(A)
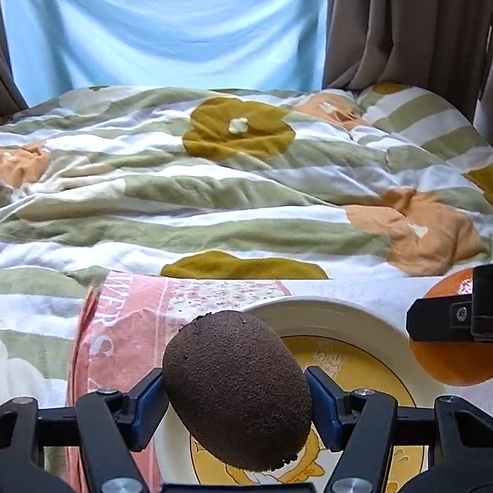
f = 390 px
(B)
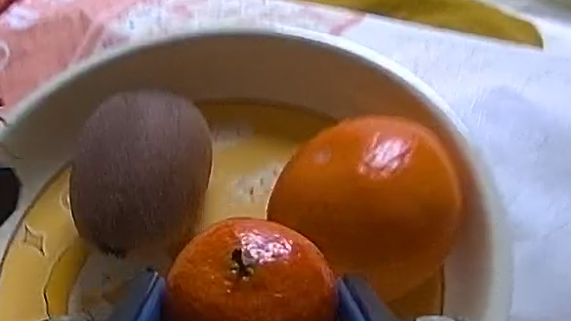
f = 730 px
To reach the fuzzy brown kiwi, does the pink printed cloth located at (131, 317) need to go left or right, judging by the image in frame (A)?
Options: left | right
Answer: right
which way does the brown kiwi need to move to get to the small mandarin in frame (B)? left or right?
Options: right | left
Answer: right
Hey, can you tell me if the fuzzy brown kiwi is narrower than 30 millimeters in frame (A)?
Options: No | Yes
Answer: No
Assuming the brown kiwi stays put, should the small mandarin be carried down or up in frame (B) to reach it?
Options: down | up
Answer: up
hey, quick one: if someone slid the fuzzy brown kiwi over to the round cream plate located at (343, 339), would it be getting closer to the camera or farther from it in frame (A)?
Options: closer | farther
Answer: farther
